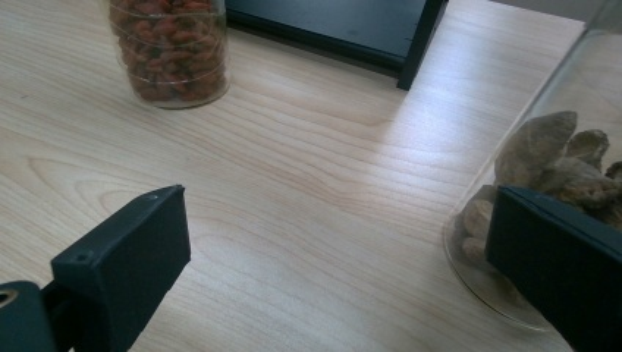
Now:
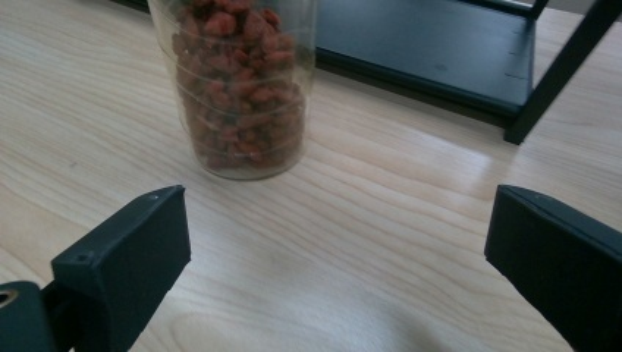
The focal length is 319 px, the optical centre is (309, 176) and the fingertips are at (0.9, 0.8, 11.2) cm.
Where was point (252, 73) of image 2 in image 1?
[174, 18]
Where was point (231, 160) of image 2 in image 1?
[159, 91]
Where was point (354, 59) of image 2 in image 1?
[269, 21]
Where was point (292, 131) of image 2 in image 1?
[208, 66]
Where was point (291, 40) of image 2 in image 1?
out of view
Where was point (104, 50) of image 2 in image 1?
[56, 14]
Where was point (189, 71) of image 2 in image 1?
[120, 8]
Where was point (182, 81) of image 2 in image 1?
[114, 19]
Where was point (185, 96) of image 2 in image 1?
[119, 33]
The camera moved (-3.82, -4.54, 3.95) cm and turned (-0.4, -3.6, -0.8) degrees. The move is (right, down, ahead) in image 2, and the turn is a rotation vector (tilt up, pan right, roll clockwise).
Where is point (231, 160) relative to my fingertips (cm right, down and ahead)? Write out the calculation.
In image 1: (159, 91)
Lens distortion: small
Corrected for the turn = (159, 91) rotated by (0.4, 3.6, 0.8) degrees = (184, 89)
Shift in y = 89 - 160 = -71 px
Pixels from centre = 89 - 176 = -87 px
Depth = (focal length · move down - pixels from centre · move ahead) / shift = (319 · (-4.54) - (-87) · 3.95) / (-71) = (-1448.26 - (-343.65)) / (-71) = -1104.61 / (-71) = 15.6 cm
Right of the camera = (x - centre x) · depth / focal length = (231 - 309) · 15.6 / 319 = -3.8 cm
Down from the camera = (y - centre y) · depth / focal length = (160 - 176) · 15.6 / 319 = -0.8 cm
From the fingertips = (right, down, depth) - fingertips = (-3.8, -0.8, 15.6) - (0.9, 0.8, 11.2) = (-4.7, -1.6, 4.4) cm
Between the fingers? no
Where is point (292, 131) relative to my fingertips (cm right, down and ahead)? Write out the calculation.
In image 1: (208, 66)
Lens distortion: small
Corrected for the turn = (208, 66) rotated by (0.4, 3.6, 0.8) degrees = (231, 64)
Shift in y = 64 - 131 = -67 px
Pixels from centre = 64 - 176 = -112 px
Depth = (focal length · move down - pixels from centre · move ahead) / shift = (319 · (-4.54) - (-112) · 3.95) / (-67) = (-1448.26 - (-442.4)) / (-67) = -1005.86 / (-67) = 15.0 cm
Right of the camera = (x - centre x) · depth / focal length = (292 - 309) · 15.0 / 319 = -0.8 cm
Down from the camera = (y - centre y) · depth / focal length = (131 - 176) · 15.0 / 319 = -2.1 cm
From the fingertips = (right, down, depth) - fingertips = (-0.8, -2.1, 15.0) - (0.9, 0.8, 11.2) = (-1.7, -2.9, 3.8) cm
Between the fingers? no
